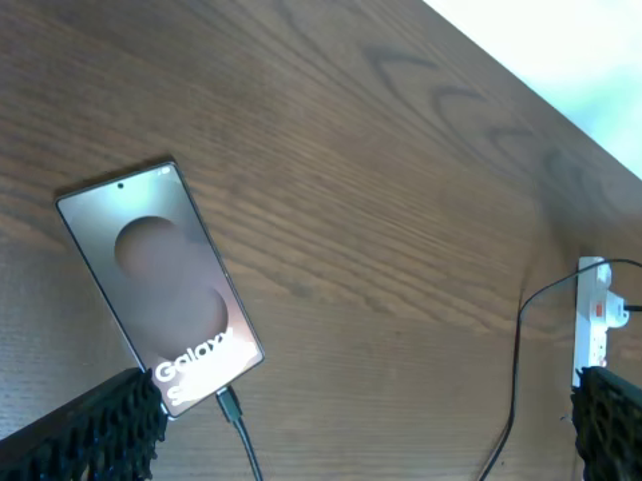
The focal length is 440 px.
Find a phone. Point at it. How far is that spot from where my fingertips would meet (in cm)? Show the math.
Where the fingertips would meet: pixel (360, 394), depth ≈ 9.5 cm
Phone: pixel (134, 222), depth ≈ 28.5 cm
Ahead = object depth - fingertip depth = 28.5 - 9.5 = 19.0 cm
Right of the fingertips ≈ -15.1 cm
Down from the fingertips ≈ -4.6 cm
Straight-line distance = sqrt(ahead^2 + right^2 + down^2) = sqrt(19.0^2 + (-15.1)^2 + (-4.6)^2) = 24.7 cm
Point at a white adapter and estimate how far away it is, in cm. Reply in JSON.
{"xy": [599, 306], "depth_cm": 62.3}
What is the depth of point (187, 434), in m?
0.308
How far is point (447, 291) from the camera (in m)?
0.487
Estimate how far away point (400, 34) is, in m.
0.464
